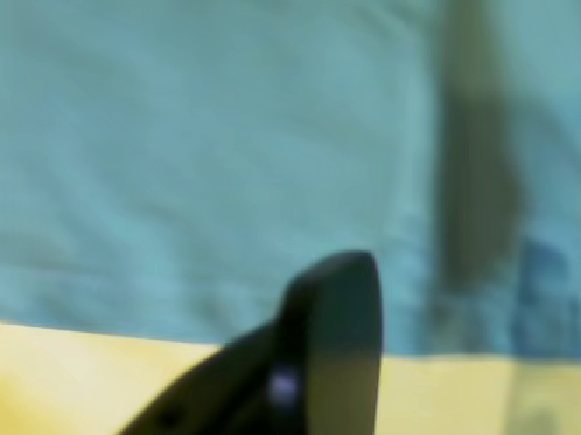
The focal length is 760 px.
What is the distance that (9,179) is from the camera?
0.815ft

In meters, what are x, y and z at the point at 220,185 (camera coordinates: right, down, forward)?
(-0.017, -0.008, 0.229)

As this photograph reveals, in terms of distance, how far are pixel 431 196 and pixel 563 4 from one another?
0.197 ft

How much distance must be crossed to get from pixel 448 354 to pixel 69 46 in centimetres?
13.2

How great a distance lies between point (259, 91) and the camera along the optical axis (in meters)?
0.222

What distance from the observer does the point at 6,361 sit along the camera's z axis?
261mm

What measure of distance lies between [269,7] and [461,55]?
52 millimetres

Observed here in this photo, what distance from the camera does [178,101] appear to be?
22.9 centimetres

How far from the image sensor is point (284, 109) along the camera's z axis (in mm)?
220

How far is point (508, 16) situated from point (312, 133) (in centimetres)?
6.1

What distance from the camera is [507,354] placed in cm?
20.5

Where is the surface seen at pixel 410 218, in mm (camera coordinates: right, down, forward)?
(33, 0, 211)

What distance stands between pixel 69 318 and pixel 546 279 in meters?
0.142

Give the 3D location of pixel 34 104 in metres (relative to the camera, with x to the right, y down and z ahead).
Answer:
(-0.066, -0.030, 0.242)

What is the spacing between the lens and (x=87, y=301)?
247 mm

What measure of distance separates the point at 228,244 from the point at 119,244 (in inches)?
1.25

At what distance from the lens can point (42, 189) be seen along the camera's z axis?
0.245m

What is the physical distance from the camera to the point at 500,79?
198mm
